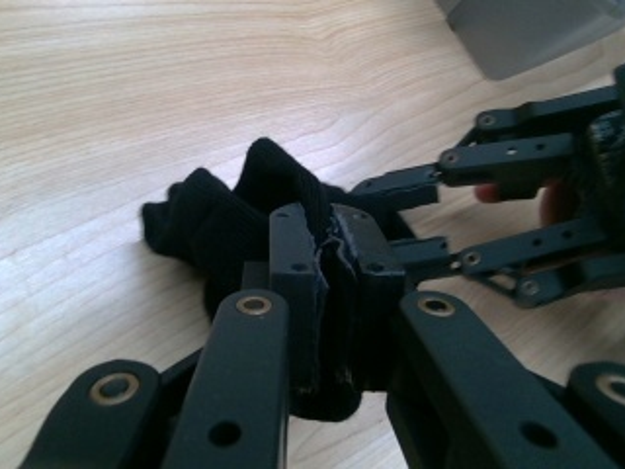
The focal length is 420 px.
### Based on this photo, what's the distance between the black knitted fabric sock at (223, 229) and the surface at (137, 403)? Use mm. Reply in plain English.
The real-world distance between the black knitted fabric sock at (223, 229) and the surface at (137, 403) is approximately 58 mm.

### Distance, the surface at (583, 129) to the surface at (145, 225)? Use mm. Reply in plain English.
As the crow flies, the surface at (583, 129) to the surface at (145, 225) is 184 mm.

### I'm wondering how far the surface at (293, 75) is from the surface at (444, 405). Use mm. Reply in plain English.
The segment joining the surface at (444, 405) and the surface at (293, 75) has a length of 200 mm.

### Please compute the straight-line distance between the surface at (180, 305) and the surface at (426, 442). Use mm. Reply in plain English.
Measured point to point, the surface at (180, 305) and the surface at (426, 442) are 119 mm apart.

### Given the surface at (444, 405) and the black knitted fabric sock at (223, 229), return the one closer to the camera. Reply in plain English.
Of the black knitted fabric sock at (223, 229) and the surface at (444, 405), the one nearer the lens is the surface at (444, 405).

